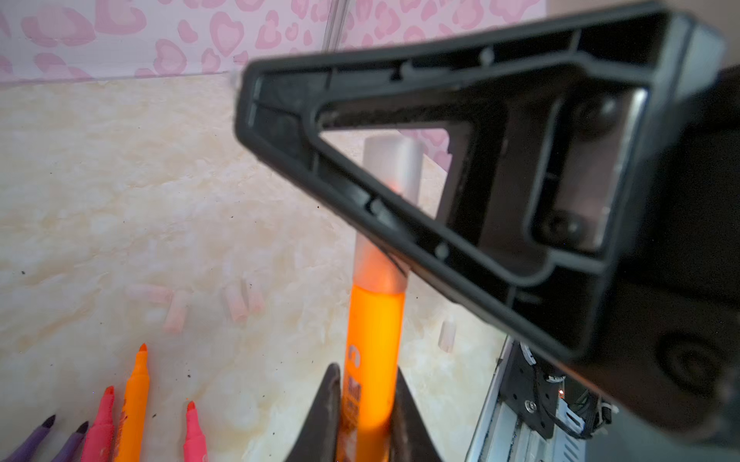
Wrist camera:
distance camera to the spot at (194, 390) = 0.232 meters.
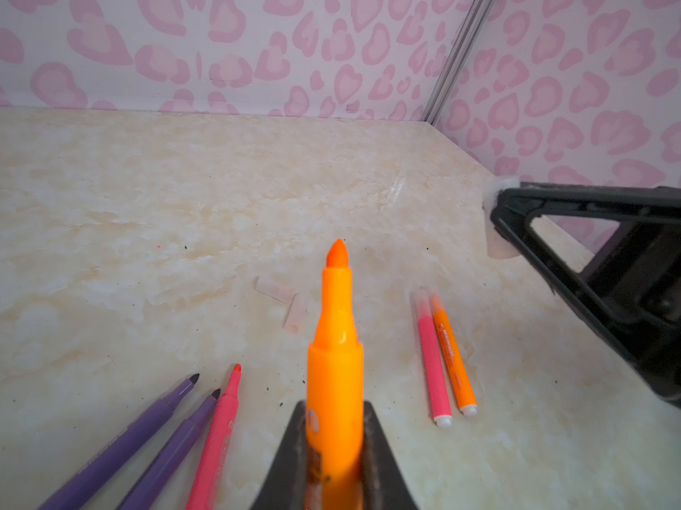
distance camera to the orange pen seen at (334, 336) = 0.072 meters.
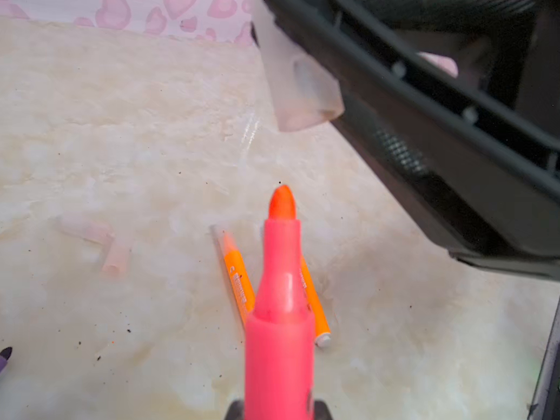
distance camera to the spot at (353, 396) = 0.281 meters.
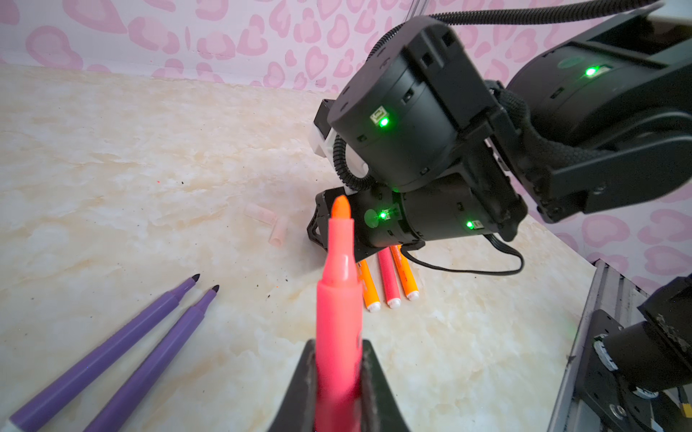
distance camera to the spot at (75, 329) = 0.177 meters.
